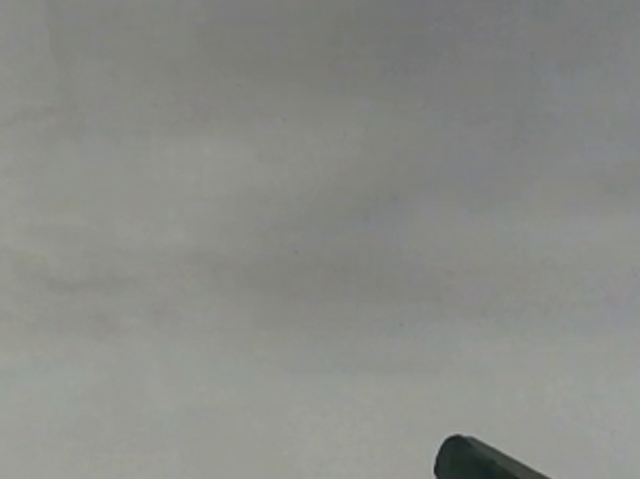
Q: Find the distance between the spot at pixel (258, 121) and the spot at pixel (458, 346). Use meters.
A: They're about 0.075 meters apart.
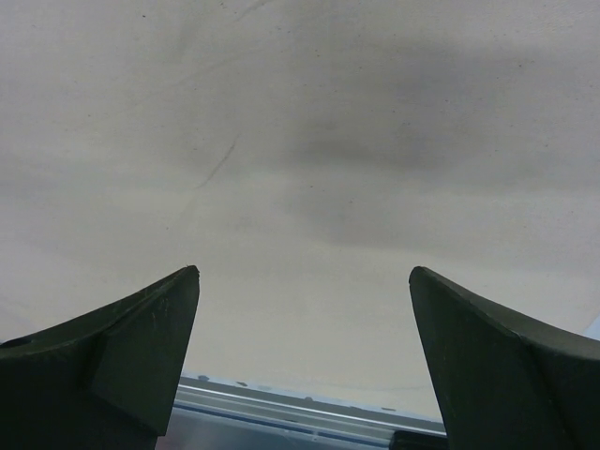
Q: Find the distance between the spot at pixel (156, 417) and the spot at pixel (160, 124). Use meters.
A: They're about 0.131 meters apart.
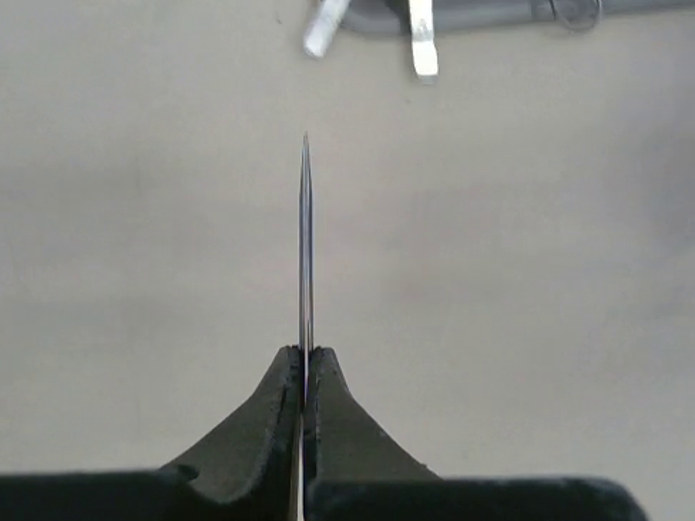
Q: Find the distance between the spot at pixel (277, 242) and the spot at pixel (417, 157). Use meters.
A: They're about 0.082 meters apart.
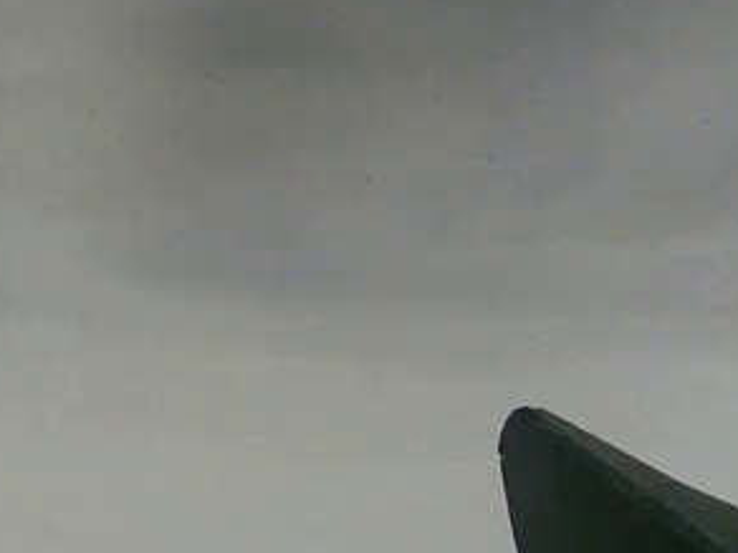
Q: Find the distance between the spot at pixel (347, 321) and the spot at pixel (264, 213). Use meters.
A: They're about 0.031 meters apart.
